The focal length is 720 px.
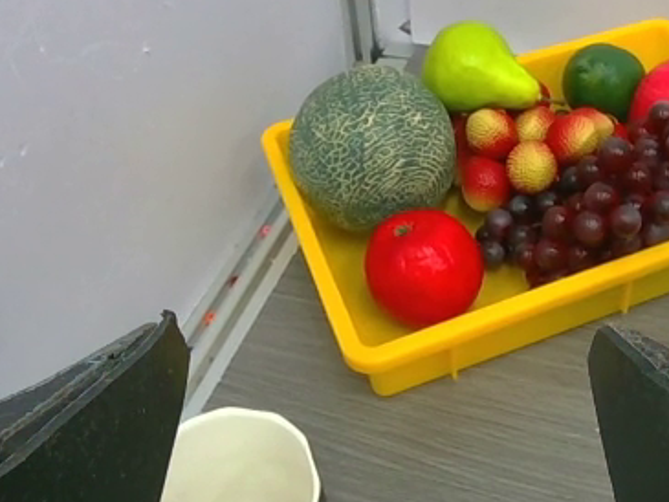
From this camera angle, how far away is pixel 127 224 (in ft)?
1.615

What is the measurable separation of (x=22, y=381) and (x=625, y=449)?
38.8cm

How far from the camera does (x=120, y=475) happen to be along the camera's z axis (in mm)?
117

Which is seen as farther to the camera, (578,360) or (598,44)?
(598,44)

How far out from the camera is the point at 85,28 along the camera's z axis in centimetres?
42.8

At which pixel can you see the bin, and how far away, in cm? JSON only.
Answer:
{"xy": [589, 306], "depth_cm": 44.5}

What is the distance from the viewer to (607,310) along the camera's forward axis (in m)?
0.457

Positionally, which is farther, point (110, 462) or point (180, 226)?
point (180, 226)

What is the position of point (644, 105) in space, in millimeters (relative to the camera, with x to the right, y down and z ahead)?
(237, -112, 530)

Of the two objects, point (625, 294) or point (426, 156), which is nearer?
point (625, 294)

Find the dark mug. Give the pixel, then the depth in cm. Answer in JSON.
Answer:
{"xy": [233, 501], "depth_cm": 37.1}

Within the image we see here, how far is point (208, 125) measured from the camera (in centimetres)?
55.6

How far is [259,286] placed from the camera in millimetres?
550

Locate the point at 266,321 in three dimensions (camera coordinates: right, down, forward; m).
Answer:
(-0.047, 0.050, 0.515)

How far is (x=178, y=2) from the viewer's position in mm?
500

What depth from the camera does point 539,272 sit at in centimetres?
46.3

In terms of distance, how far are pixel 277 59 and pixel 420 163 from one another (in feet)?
0.725

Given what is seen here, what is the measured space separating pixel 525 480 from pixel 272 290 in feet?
0.756
